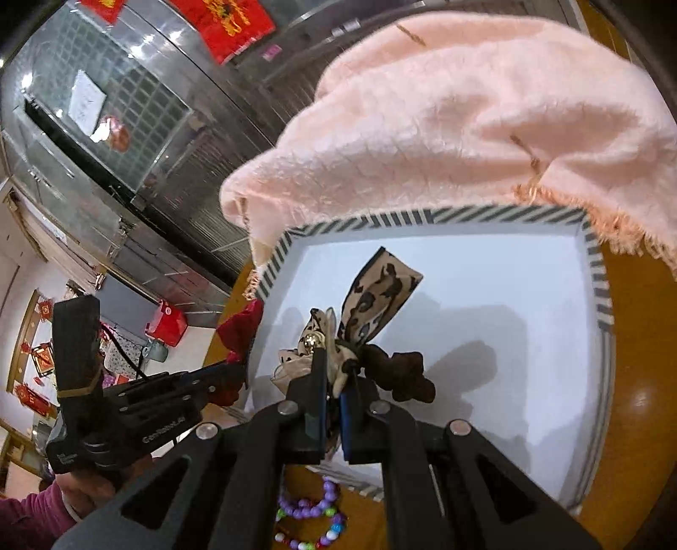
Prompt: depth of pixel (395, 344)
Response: around 20.7 centimetres

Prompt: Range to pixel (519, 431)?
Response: around 11.8 centimetres

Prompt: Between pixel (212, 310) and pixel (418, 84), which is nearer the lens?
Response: pixel (418, 84)

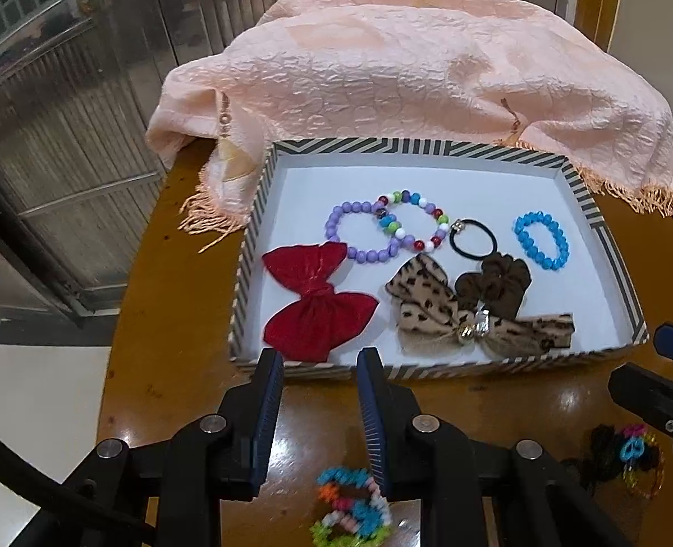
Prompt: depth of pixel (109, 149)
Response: around 66.9 centimetres

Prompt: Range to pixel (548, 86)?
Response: around 31.1 centimetres

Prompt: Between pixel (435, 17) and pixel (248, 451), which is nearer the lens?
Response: pixel (248, 451)

